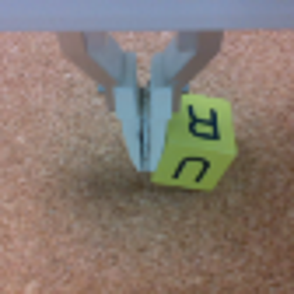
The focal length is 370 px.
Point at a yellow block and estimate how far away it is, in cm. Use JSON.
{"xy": [190, 145], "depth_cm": 16.6}
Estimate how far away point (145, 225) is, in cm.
19.2
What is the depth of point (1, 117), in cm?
25.3
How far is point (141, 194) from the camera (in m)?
0.203
